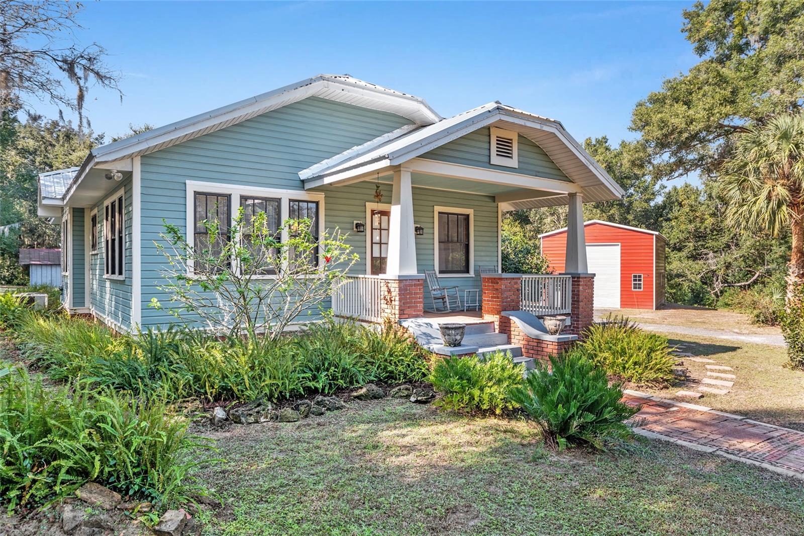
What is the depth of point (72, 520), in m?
3.535
